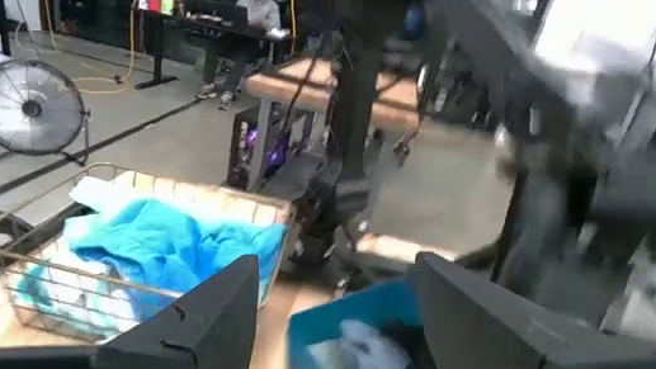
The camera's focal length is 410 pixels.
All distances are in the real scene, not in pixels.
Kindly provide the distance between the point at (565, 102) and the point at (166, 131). 10.5 feet
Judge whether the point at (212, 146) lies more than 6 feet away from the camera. Yes
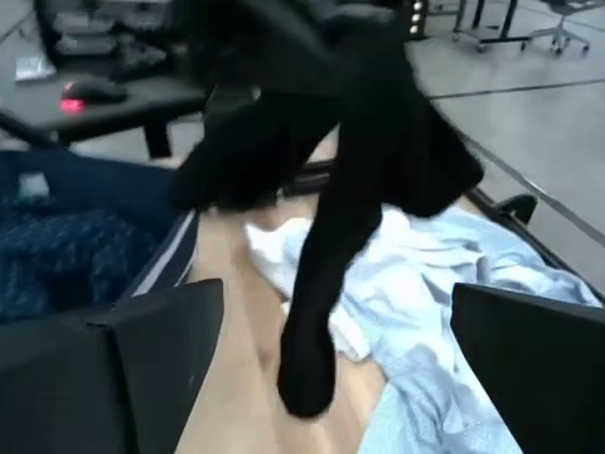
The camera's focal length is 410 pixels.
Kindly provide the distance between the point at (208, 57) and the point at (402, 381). 1.2 feet
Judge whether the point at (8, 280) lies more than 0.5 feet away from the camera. Yes
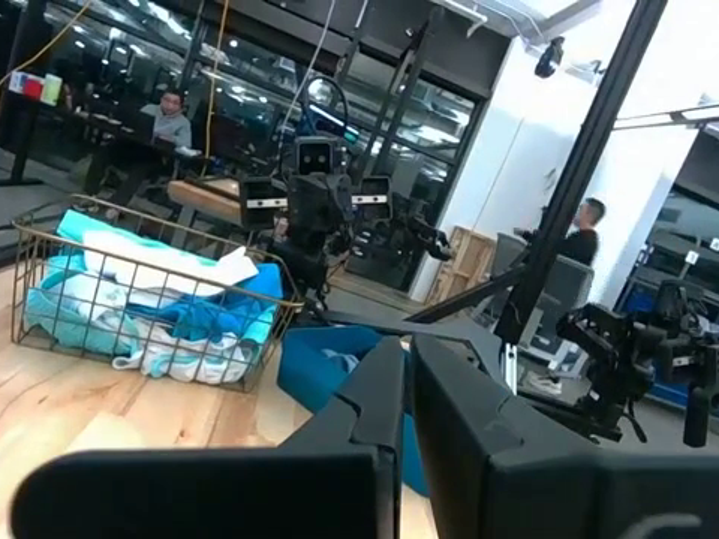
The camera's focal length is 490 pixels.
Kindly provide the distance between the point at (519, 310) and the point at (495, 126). 14.4 feet
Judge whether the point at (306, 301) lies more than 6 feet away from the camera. No
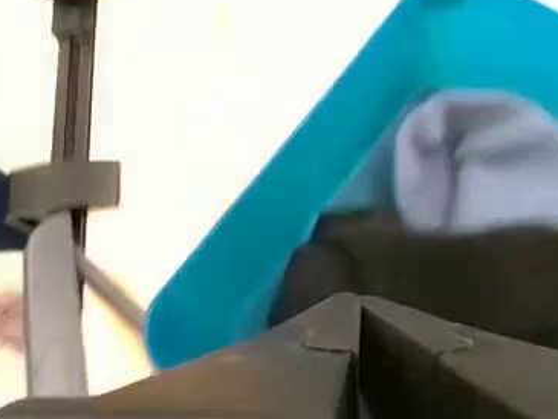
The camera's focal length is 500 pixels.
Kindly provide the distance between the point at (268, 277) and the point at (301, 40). 0.4 feet
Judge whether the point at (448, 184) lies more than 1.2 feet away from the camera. No
